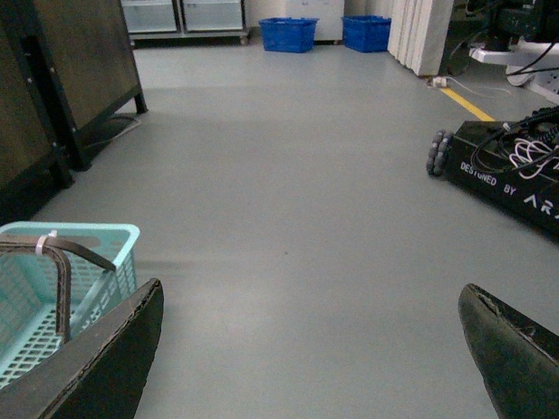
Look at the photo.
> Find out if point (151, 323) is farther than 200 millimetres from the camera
No.
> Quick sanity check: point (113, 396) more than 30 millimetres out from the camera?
Yes.
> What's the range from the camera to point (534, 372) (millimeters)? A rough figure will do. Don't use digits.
Seventy-three millimetres.
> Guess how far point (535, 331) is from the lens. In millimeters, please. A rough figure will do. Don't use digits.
Seventy-six millimetres.
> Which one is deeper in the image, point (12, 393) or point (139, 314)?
Point (139, 314).
